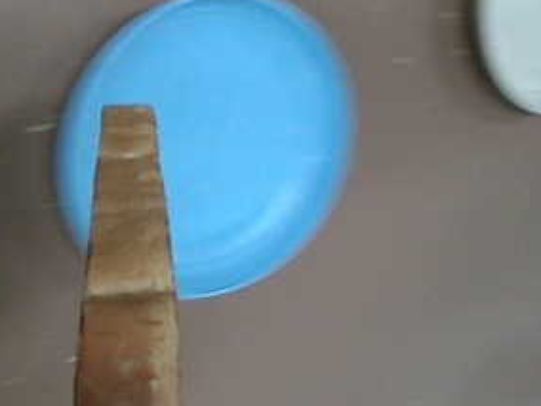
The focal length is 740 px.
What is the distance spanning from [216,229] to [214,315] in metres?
0.069

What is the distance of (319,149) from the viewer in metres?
0.521

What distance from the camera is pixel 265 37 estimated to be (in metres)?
0.475

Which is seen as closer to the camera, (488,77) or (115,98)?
(115,98)

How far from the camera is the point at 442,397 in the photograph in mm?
700

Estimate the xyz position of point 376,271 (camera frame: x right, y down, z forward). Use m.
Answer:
(0.082, 0.054, 0.607)

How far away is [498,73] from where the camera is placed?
1.890 feet

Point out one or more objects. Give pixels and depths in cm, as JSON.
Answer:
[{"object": "toast slice", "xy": [126, 294], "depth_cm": 13.2}, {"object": "blue plate", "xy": [260, 143], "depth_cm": 50.4}]

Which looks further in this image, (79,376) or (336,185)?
(336,185)

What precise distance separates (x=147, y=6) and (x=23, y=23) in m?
0.076

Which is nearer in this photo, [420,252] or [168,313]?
[168,313]

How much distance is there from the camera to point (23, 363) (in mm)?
468

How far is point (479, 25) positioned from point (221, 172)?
220 mm

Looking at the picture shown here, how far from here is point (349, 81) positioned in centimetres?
53.4

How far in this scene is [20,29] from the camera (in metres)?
0.400

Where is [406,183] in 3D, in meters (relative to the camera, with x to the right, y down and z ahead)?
(0.104, -0.015, 0.593)

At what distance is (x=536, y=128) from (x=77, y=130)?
0.403 m

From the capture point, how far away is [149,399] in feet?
0.398
